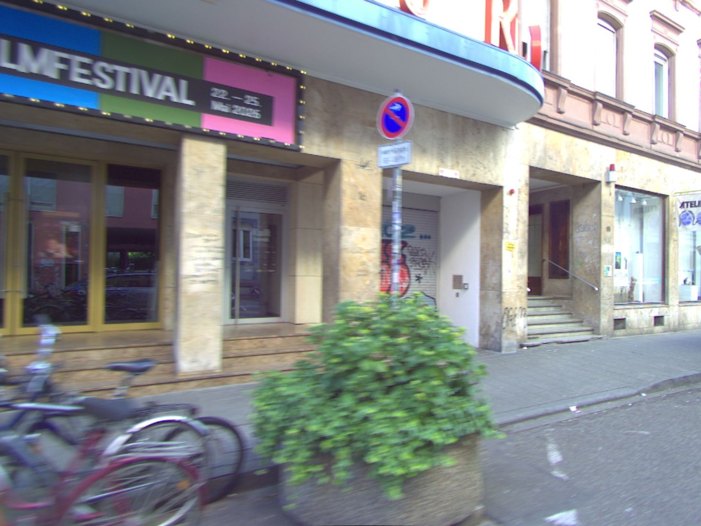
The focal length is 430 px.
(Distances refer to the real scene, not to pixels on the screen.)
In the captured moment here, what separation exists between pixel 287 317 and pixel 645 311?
883cm

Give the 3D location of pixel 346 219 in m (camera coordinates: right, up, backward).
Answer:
(-0.05, 0.61, -6.33)

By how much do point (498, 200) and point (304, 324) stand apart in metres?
4.15

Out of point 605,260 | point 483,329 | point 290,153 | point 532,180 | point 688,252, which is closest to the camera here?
point 290,153

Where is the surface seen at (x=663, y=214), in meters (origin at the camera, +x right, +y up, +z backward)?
(8.17, 1.22, -10.93)

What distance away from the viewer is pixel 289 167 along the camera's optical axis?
25.2 feet

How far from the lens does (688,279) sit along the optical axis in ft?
42.7

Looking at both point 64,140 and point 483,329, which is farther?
point 483,329

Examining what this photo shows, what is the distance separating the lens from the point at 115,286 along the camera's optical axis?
8.59m

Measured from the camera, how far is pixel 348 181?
20.7 feet

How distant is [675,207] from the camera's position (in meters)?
10.9

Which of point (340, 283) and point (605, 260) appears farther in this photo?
point (605, 260)

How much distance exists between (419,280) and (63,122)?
656cm

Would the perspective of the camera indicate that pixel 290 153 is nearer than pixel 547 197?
Yes

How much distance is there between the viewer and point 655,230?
11169mm

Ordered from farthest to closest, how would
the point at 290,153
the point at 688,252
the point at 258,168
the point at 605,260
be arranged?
the point at 688,252, the point at 605,260, the point at 258,168, the point at 290,153

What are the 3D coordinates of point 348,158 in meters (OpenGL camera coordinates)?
(-0.02, 1.47, -6.31)

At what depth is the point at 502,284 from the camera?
25.6 ft

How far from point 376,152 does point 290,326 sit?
423 cm

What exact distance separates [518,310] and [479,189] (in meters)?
2.37

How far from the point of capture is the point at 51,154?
6.36 m

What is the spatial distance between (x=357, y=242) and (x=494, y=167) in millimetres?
3109

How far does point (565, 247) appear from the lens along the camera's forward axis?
33.5 feet
